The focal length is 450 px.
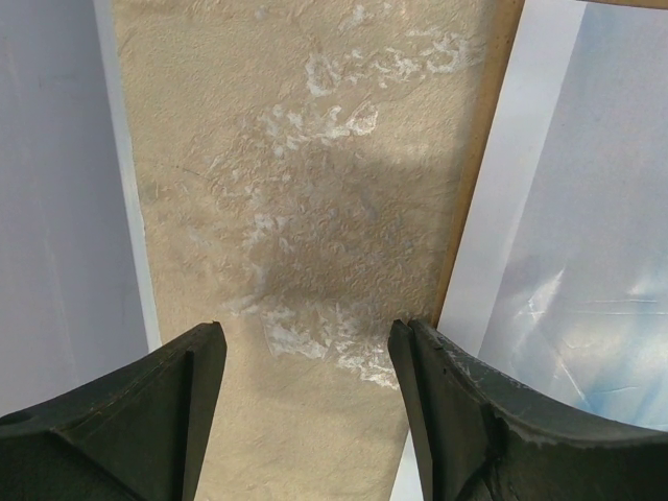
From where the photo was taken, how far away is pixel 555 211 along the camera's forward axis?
0.410ft

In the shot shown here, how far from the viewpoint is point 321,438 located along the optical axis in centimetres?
17.3

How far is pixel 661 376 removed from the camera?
0.419 ft

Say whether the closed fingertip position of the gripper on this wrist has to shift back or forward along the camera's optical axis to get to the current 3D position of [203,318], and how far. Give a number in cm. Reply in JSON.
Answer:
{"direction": "forward", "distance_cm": 2.8}

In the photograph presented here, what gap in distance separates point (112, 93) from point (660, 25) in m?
0.179

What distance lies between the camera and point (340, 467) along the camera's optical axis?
174mm

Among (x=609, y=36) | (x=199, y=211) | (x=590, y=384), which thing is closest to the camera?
(x=609, y=36)

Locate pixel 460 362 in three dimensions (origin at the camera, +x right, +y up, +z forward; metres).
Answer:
(0.029, -0.026, 0.103)

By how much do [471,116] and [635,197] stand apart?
0.049m

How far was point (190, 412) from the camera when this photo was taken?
113 millimetres

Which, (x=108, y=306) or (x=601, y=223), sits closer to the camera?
(x=601, y=223)

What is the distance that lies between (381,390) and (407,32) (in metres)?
0.117

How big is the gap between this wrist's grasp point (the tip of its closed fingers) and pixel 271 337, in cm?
2.6

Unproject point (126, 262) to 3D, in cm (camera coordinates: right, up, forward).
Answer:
(-9.7, -0.6, 21.0)

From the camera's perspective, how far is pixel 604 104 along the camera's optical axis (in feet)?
0.379

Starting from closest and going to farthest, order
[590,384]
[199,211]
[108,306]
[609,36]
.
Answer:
[609,36] → [590,384] → [199,211] → [108,306]

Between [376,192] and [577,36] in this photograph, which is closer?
[577,36]

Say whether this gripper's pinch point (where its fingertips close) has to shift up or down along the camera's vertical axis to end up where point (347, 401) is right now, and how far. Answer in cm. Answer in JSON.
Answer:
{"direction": "down", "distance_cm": 2.9}

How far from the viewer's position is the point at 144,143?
0.162 m

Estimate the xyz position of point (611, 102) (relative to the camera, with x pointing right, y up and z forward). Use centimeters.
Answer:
(7.2, 3.8, 11.5)

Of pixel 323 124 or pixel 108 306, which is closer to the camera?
pixel 323 124

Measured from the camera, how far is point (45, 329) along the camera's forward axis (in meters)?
0.190

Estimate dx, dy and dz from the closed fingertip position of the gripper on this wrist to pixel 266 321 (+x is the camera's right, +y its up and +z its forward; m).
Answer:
(-0.018, 0.000, 0.019)

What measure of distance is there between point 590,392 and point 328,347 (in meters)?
0.085

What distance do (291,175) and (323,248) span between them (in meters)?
0.026

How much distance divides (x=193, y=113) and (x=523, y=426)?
13.8cm

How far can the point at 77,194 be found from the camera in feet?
0.627
